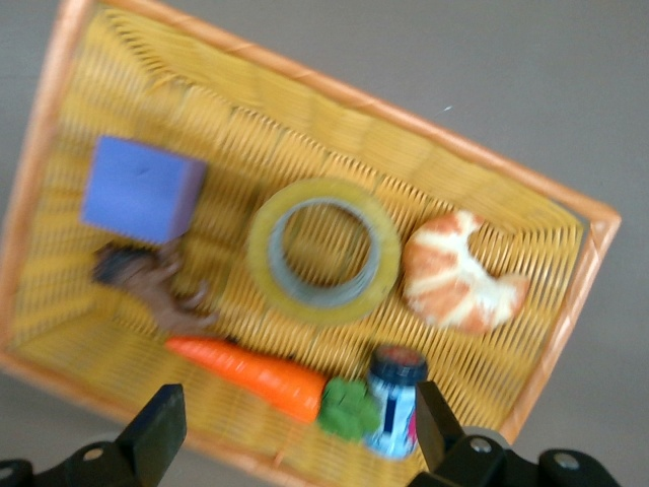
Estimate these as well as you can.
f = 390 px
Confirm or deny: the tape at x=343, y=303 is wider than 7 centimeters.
Yes
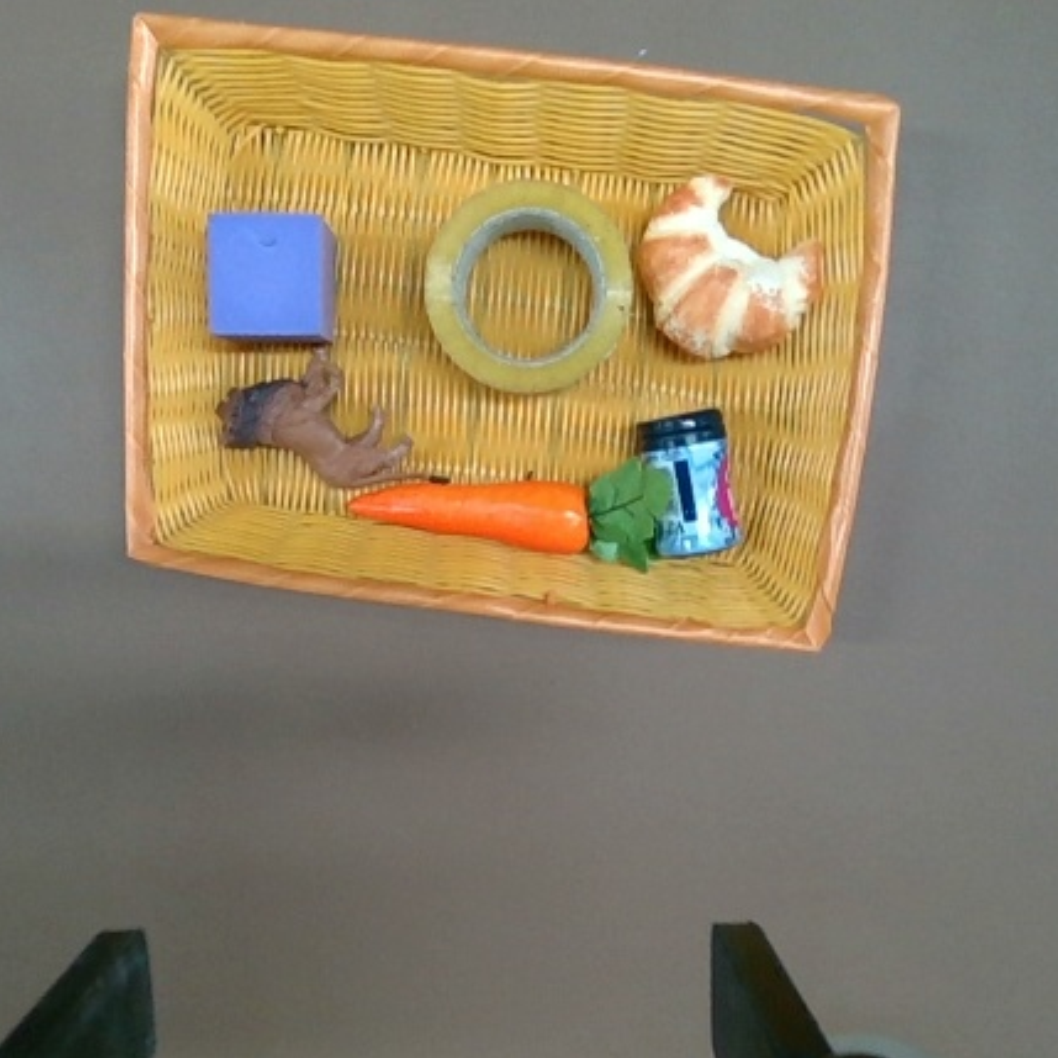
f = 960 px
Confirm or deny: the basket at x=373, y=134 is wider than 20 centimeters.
Yes
